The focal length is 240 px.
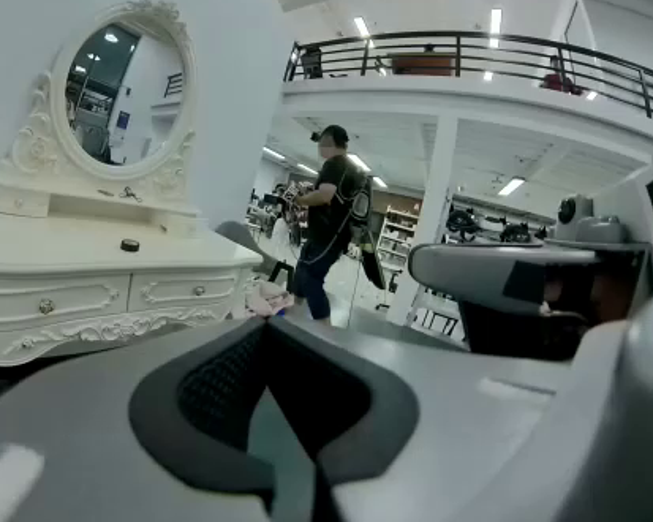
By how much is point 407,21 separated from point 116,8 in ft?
15.758

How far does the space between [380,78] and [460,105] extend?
3.327 ft

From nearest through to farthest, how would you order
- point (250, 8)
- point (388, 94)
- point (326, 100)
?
point (250, 8), point (388, 94), point (326, 100)

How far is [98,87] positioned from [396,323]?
3125mm

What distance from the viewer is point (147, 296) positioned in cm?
52.1

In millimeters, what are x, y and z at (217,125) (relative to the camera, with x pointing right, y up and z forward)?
(-489, 618, 897)

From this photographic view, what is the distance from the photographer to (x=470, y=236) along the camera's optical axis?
2.485m

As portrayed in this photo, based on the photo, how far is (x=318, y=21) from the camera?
327.6 centimetres

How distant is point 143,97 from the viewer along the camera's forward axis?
559mm

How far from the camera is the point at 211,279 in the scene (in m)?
0.687

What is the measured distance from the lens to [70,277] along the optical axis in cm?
31.7

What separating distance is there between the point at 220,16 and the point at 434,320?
386.7cm

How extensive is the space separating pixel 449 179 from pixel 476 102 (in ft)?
2.930

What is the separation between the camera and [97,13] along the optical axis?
0.792ft

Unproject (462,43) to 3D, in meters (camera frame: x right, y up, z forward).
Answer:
(1.986, 2.613, 2.227)

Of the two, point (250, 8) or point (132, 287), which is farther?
point (250, 8)

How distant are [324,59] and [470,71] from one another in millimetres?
2170

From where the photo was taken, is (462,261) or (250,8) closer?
(462,261)

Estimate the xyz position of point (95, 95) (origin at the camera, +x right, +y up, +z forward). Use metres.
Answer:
(-0.730, 0.506, 0.410)

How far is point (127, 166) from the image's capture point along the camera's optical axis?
597 millimetres

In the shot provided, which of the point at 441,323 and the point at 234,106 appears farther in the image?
the point at 441,323

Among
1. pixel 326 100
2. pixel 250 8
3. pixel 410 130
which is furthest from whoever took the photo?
pixel 410 130

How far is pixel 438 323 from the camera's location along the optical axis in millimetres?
3445
